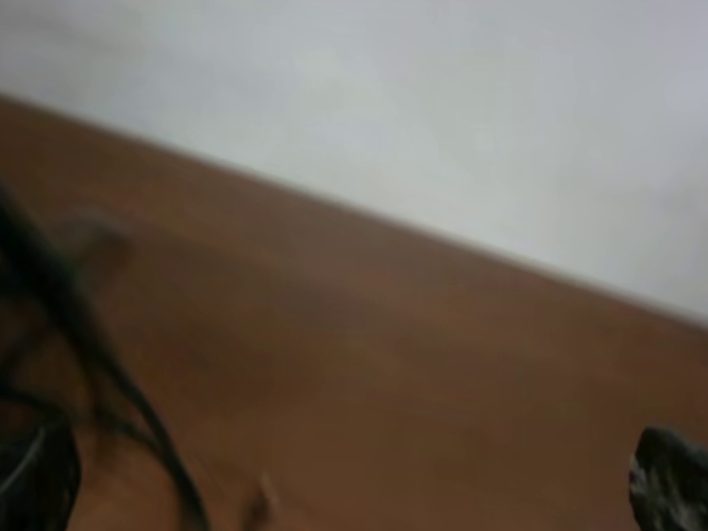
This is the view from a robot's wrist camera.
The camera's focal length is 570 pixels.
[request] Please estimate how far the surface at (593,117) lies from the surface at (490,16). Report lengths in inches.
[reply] 5.7 in
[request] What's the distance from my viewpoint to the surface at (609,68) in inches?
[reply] 20.7 in
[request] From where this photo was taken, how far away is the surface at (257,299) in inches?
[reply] 23.3 in
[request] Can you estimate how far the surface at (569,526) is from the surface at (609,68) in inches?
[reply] 16.0 in
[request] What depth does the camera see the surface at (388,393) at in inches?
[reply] 20.7 in
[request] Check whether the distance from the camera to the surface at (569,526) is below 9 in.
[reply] no
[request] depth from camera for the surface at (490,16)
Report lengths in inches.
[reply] 21.0 in
